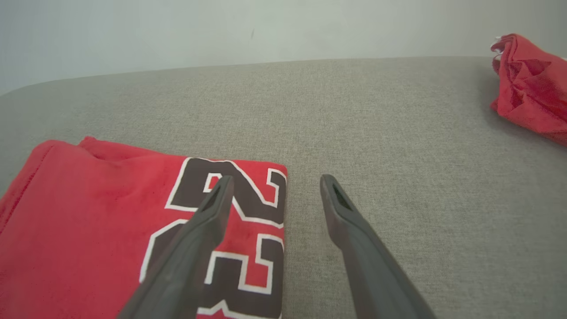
Q: Is the spot at pixel 305,273 more in the foreground than the spot at pixel 355,132? (yes/no)
A: Yes
Q: Please tell me the depth of the spot at pixel 121,19 as seen from the camera. Roughly is fine.
A: 460 millimeters
Q: If you measured from the camera, would the spot at pixel 334,131 or the spot at pixel 424,243 be closer?
A: The spot at pixel 424,243
Q: What's the length of the vector from the spot at pixel 305,273 to the spot at pixel 73,57? Roughly is fine.
A: 773 millimeters
Q: In this picture, how far from the camera is the spot at pixel 73,57? Roughly is fine.
A: 530 millimeters
Q: Distance of the spot at pixel 355,132 relative to the spot at pixel 93,53? Roughly is fine.
A: 679 millimeters
Q: What distance separates the spot at pixel 93,53 from the camera? Roughly is fine.
A: 519 millimeters
Q: Q: distance between the spot at pixel 424,243 and the spot at pixel 121,19? Roughly is fine.
A: 676 millimeters
